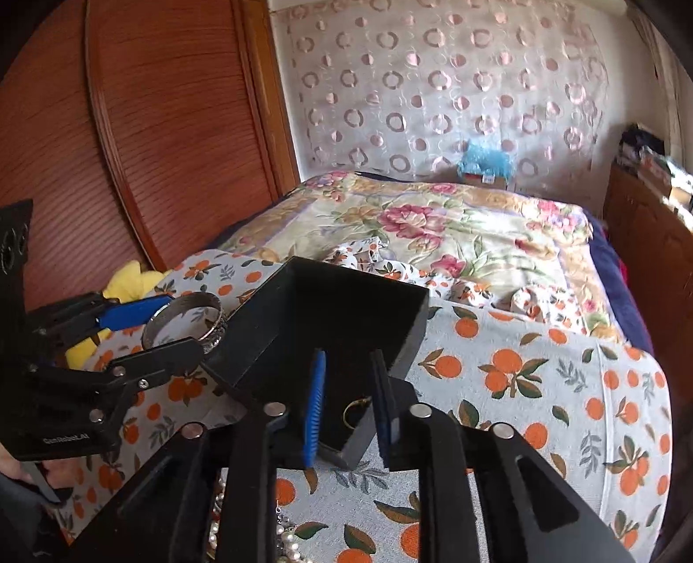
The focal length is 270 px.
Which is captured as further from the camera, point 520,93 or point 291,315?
point 520,93

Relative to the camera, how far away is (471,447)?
0.064 meters

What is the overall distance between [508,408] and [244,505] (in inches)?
7.43

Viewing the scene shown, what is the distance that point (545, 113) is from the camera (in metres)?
1.120

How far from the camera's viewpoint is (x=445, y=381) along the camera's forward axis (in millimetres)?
187

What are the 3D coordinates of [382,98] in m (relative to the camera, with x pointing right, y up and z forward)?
(0.251, 1.286, 1.575)

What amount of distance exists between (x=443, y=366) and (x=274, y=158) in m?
1.301

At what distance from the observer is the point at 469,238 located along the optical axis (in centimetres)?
83.2

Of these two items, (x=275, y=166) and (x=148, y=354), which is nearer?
(x=148, y=354)

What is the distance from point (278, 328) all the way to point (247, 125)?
3.726 ft

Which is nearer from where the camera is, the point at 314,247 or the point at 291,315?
the point at 291,315

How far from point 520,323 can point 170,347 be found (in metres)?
0.265

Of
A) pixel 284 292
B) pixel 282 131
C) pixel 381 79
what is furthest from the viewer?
pixel 282 131

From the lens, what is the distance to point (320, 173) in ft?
7.142

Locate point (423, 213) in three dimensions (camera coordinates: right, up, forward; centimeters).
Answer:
(30.0, 26.7, 101.1)

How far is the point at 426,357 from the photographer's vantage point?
0.207 metres

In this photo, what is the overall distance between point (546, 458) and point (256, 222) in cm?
105.2

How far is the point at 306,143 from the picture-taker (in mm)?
2043

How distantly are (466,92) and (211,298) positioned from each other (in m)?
1.915

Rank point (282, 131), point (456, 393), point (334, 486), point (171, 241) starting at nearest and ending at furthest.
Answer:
point (334, 486) → point (456, 393) → point (171, 241) → point (282, 131)

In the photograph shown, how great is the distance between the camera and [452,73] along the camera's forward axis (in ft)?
4.166

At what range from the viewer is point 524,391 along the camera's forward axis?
0.164m

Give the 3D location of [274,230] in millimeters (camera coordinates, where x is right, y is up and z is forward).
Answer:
(-258, 186, 939)
